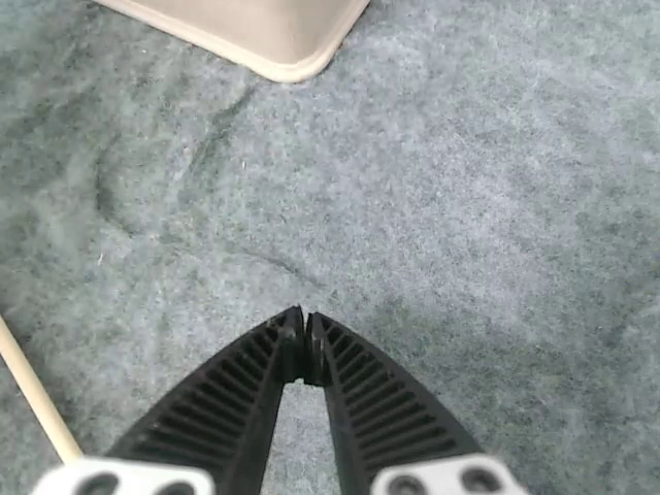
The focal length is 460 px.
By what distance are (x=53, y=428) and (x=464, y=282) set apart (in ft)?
0.475

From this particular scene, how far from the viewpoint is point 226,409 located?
8.7 cm

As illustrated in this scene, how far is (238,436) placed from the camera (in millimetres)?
83

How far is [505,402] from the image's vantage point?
15.0cm

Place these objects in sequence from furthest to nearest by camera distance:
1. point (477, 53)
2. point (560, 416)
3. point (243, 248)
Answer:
point (477, 53)
point (243, 248)
point (560, 416)

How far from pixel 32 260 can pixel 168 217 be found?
0.052m

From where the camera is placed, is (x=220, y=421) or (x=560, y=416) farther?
(x=560, y=416)

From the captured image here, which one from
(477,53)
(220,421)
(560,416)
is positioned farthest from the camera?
(477,53)

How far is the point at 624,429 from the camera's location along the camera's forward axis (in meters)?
0.145

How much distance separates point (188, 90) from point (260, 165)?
4.8 centimetres

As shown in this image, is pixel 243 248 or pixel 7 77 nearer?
pixel 243 248

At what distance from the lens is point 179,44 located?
202 millimetres

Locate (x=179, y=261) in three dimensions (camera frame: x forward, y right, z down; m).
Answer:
(0.170, -0.059, 0.005)

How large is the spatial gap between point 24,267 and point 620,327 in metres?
0.211

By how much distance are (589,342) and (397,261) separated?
0.068 meters

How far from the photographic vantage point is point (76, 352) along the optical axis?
6.36 inches

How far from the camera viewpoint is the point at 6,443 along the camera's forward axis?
15.2cm

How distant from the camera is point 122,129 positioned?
0.622 feet

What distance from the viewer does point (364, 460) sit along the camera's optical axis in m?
0.079

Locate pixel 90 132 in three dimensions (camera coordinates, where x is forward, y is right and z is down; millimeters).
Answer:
(190, -102, -47)

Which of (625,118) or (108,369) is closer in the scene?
(108,369)

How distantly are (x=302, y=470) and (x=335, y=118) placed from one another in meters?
0.129

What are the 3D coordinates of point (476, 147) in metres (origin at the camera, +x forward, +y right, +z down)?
(0.180, 0.053, -0.039)
